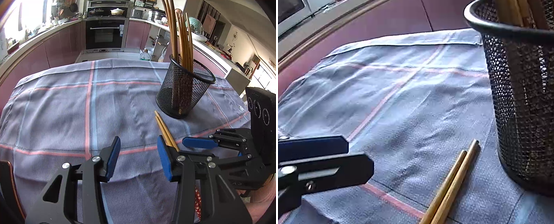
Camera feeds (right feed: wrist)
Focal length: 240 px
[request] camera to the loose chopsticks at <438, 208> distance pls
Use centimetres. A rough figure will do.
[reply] 13cm
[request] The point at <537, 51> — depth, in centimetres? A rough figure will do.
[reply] 8cm
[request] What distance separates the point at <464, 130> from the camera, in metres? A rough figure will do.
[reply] 0.19m
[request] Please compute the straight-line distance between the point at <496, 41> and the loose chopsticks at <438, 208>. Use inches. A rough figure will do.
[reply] 4in
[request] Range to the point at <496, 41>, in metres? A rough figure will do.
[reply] 0.09m
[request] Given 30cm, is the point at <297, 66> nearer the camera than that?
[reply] no
